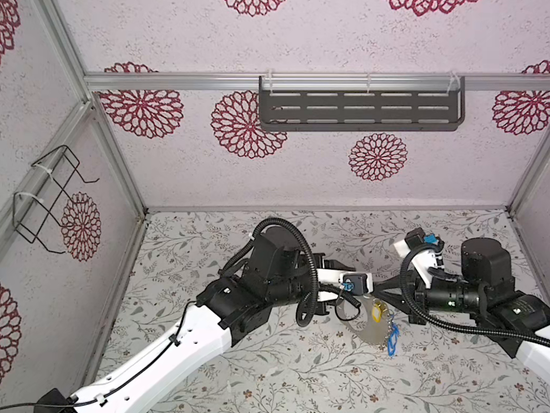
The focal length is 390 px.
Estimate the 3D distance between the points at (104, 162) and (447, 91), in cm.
92.1
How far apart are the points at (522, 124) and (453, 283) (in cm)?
67.5
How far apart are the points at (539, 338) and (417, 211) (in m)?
0.768
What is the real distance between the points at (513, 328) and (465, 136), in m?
0.719
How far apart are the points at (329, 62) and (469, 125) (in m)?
0.423
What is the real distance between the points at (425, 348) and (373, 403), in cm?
18.6
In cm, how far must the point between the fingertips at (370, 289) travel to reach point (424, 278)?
10.9
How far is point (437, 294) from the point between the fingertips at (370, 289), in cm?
12.0
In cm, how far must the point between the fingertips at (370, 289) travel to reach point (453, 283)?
14.3
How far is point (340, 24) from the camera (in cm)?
86.6
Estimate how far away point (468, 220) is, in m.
1.218
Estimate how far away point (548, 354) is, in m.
0.497
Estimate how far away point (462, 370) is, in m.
0.914
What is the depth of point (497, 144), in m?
1.116
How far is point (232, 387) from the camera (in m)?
0.885
